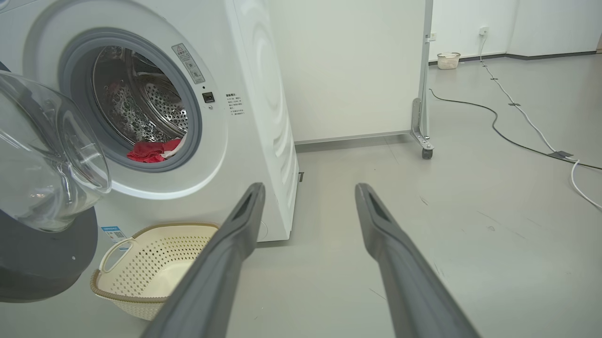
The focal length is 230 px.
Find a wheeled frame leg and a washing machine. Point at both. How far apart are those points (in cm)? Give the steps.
Wheeled frame leg: pixel (427, 147), depth: about 99.2 cm
Washing machine: pixel (182, 65), depth: about 45.5 cm
Gap in the image plane: about 77.2 cm
Depth gap = 99.2 - 45.5 = 53.7 cm
Total distance = sqrt(gap in the image plane^2 + depth gap^2) = sqrt(77.2^2 + 53.7^2) = 94.0 cm
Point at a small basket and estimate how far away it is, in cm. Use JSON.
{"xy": [137, 283], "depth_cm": 59.8}
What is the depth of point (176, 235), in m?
0.668
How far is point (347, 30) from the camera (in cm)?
87.6
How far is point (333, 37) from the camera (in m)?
0.891
